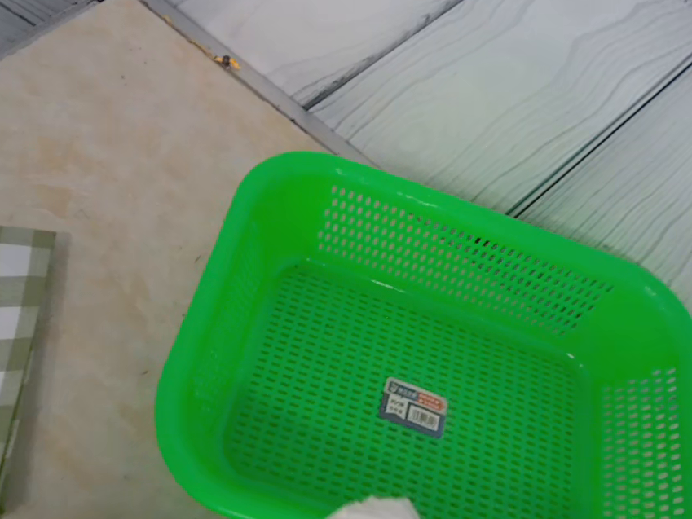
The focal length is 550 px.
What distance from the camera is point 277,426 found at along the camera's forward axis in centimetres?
41.3

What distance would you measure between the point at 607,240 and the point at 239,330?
323mm

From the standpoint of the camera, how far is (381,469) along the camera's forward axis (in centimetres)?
41.3

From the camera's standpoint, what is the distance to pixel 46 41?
54.5cm

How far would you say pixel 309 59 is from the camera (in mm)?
558

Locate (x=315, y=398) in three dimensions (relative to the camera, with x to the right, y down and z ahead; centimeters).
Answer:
(-2.5, 10.5, 42.9)

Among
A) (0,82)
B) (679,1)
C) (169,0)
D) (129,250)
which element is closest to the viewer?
(679,1)

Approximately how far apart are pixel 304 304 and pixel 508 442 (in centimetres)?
19.8

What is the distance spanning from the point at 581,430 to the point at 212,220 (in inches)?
14.27

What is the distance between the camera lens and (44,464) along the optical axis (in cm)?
36.4

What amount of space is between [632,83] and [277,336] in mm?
324

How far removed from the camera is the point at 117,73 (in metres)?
0.546

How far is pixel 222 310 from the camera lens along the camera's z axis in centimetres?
36.3

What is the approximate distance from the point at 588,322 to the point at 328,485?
248 mm

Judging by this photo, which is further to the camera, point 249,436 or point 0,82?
point 0,82

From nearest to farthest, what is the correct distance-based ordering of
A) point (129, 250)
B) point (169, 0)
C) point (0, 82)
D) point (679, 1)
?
1. point (679, 1)
2. point (129, 250)
3. point (0, 82)
4. point (169, 0)

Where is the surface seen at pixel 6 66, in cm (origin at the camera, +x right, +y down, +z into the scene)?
(-32.5, -17.0, 51.7)

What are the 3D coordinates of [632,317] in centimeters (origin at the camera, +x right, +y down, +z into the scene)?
(22.5, 4.5, 44.5)

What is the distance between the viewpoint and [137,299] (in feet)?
1.439

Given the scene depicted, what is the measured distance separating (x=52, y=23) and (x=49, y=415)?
1.298ft

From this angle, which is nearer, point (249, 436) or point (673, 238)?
point (249, 436)

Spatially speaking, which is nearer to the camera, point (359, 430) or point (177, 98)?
point (359, 430)

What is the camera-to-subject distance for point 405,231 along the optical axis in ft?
1.483
